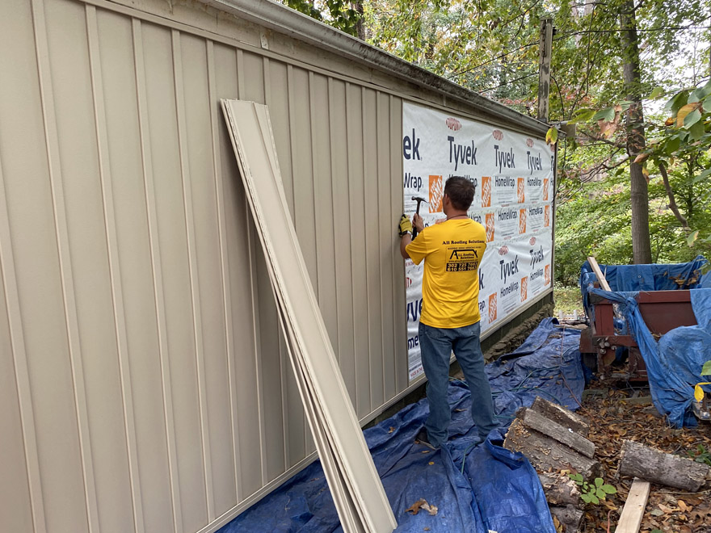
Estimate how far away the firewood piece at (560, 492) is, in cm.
327.3
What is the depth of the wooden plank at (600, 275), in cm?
635.9
